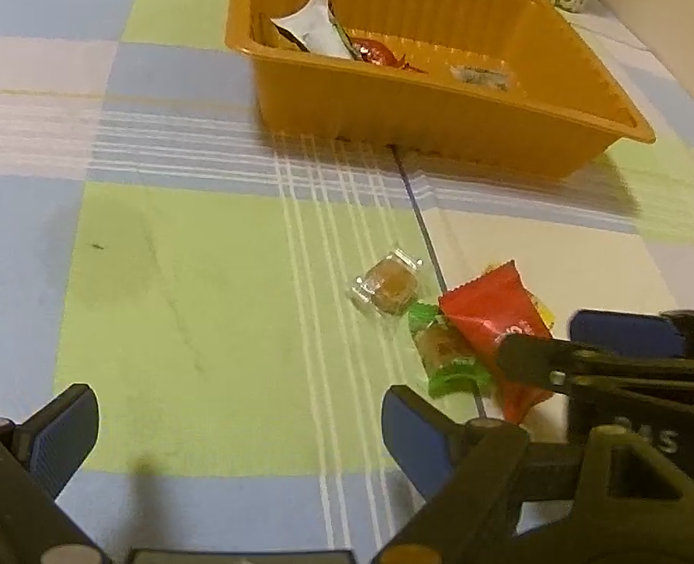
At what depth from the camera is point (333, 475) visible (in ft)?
0.683

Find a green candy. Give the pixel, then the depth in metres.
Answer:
[447,361], 0.241 metres

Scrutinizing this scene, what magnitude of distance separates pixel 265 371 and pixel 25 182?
0.497ft

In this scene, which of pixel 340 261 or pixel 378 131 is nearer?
pixel 340 261

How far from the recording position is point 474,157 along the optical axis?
14.13 inches

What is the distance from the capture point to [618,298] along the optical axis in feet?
1.053

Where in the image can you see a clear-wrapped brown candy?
(385, 283)

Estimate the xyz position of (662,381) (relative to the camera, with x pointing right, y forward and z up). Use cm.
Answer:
(9.1, 14.7, -2.9)

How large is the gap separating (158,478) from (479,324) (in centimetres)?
14.1

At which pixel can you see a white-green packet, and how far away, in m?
(315, 23), 0.358 m

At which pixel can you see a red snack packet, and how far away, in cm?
(486, 318), 24.2 cm

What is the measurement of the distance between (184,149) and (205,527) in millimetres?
199

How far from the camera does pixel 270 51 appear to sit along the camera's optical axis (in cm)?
26.7

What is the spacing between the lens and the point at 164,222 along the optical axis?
262mm

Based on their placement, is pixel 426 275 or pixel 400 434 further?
pixel 426 275

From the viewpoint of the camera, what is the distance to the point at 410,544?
0.221 ft

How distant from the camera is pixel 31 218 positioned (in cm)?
23.9

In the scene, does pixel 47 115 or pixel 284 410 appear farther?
pixel 47 115

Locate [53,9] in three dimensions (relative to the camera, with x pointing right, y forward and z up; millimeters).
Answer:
(-212, 359, 205)

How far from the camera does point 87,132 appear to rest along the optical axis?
11.23 inches

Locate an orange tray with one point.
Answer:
(599, 116)

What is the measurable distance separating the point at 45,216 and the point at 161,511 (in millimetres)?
148
